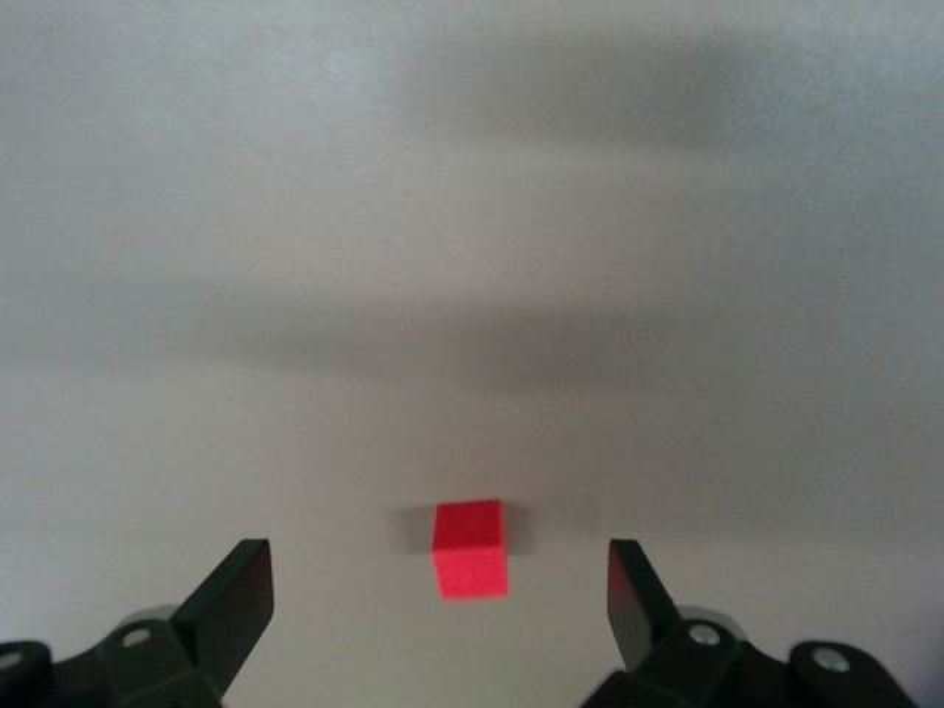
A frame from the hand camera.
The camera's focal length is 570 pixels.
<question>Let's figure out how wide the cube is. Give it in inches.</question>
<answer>1.4</answer>
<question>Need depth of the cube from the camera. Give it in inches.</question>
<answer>10.7</answer>
